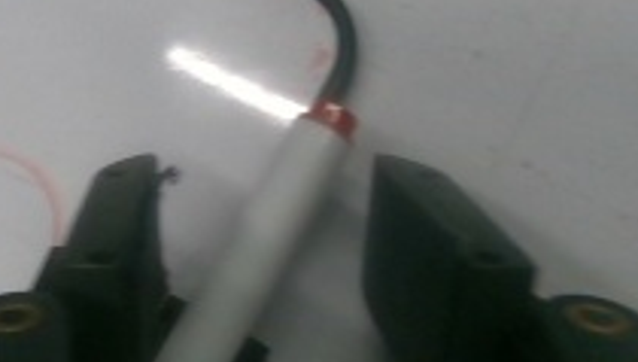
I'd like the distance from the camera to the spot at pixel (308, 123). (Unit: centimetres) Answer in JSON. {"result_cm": 11.9}
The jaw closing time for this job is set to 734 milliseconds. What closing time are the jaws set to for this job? The jaws are set to a closing time of 734 milliseconds.
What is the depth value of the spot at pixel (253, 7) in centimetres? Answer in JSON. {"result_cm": 13.2}
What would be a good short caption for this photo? A blurry close-up of two dark gripper jaws on either side of a white rod-like object above a pale surface.
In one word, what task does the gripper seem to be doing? Grasping
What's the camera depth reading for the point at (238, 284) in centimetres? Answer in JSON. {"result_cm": 10.6}
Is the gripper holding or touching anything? A white rod-like object lies between the two jaws, but it isn't clear whether they are touching it.
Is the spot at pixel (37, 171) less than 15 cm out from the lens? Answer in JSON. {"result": true}
